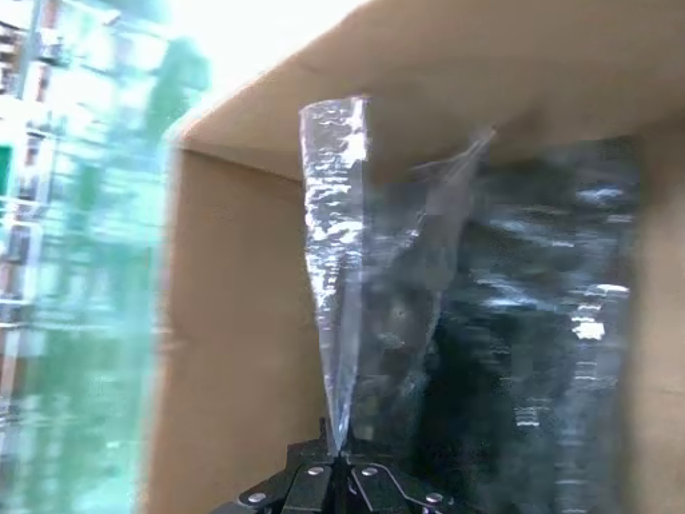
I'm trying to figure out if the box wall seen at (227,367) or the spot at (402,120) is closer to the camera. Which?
The spot at (402,120)

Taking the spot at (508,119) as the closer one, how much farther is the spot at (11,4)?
3.895 m

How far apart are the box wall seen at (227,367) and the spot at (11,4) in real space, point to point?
5.176 m

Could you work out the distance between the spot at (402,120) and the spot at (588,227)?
0.103 m

